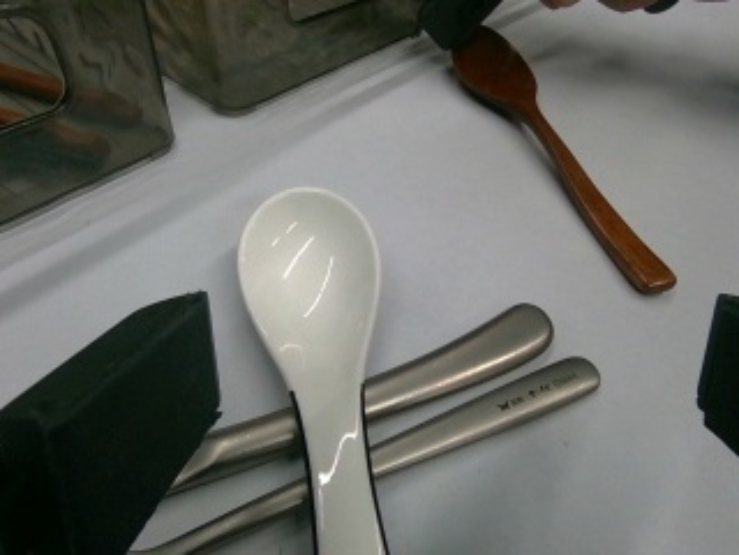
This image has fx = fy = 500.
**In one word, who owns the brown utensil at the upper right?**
Unknown

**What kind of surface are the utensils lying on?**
A plain, pale, smooth surface

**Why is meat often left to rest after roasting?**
Resting helps the meat hold on to its juices when it is cut.

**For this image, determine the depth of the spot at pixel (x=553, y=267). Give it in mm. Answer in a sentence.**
That's 185 mm.

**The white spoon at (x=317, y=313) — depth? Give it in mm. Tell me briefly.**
Looks like 147 mm.

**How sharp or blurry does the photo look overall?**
Slightly soft and grainy

